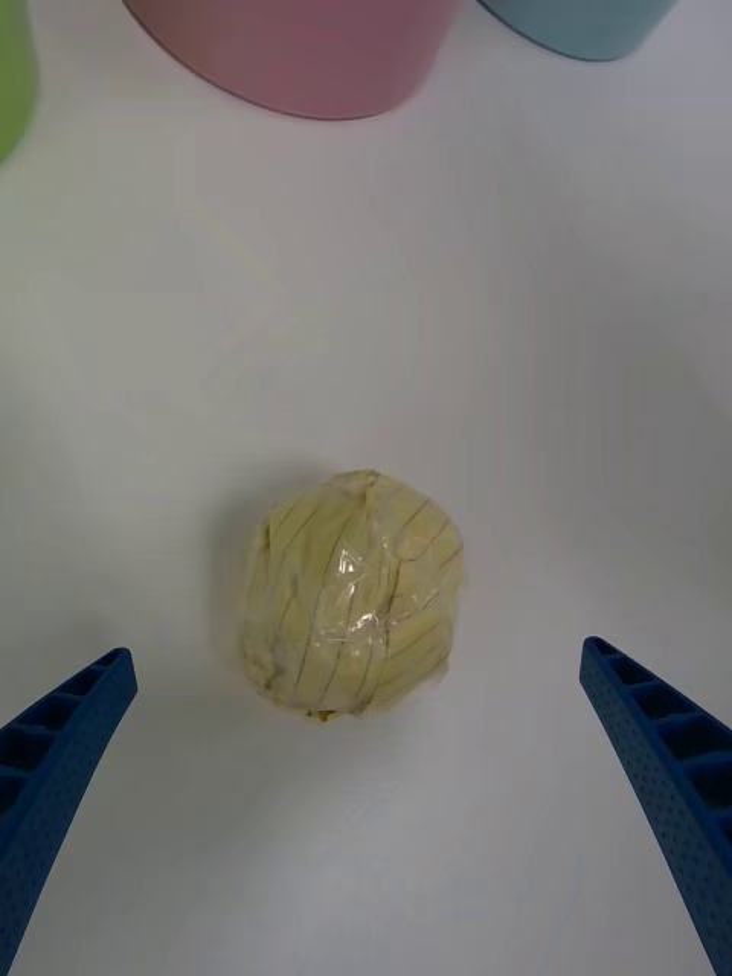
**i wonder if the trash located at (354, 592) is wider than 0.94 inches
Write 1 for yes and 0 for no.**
1

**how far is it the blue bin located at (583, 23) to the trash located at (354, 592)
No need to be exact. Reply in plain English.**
My estimate is 13 inches.

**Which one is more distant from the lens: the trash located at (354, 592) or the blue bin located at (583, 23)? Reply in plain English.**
I think the blue bin.

